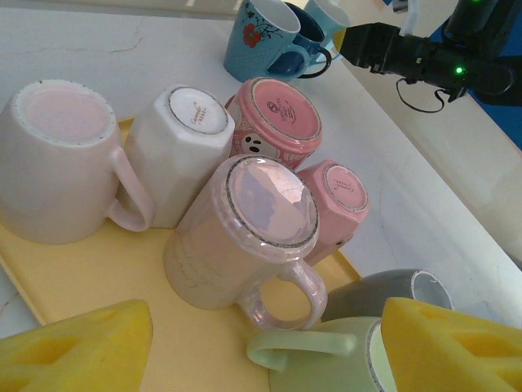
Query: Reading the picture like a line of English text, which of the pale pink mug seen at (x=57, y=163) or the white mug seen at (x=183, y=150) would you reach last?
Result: The white mug
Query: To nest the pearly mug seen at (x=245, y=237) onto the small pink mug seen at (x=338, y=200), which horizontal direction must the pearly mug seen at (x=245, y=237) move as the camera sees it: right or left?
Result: Right
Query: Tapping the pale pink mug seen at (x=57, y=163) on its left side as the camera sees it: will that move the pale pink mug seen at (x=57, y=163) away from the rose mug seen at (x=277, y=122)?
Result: No
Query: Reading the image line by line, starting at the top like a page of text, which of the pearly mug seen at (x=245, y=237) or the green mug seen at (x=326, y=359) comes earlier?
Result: The pearly mug
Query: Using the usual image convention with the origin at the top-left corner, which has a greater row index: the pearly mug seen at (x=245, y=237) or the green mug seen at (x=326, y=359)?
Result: The green mug
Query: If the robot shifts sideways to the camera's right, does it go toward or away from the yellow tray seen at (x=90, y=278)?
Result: Away from
